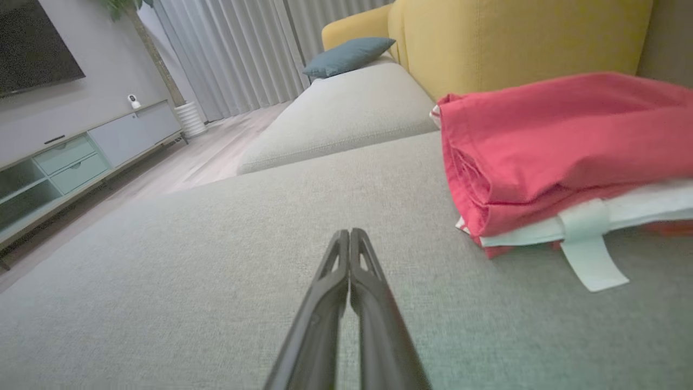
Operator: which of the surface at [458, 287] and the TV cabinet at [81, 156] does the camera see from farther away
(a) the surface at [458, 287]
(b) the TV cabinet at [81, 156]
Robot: b
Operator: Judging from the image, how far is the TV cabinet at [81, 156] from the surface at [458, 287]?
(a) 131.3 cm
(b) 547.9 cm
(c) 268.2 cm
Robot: c
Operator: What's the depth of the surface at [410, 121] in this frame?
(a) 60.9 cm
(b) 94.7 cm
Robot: a
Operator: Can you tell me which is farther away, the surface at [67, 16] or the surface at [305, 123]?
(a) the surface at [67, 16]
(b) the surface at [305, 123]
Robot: a
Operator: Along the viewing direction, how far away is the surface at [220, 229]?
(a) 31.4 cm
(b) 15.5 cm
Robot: a
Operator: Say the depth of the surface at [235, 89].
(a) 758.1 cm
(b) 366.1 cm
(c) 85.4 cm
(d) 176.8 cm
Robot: b
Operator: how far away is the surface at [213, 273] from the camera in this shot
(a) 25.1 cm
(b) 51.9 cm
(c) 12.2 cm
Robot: a
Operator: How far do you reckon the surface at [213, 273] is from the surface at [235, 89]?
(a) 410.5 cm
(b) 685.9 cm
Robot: a
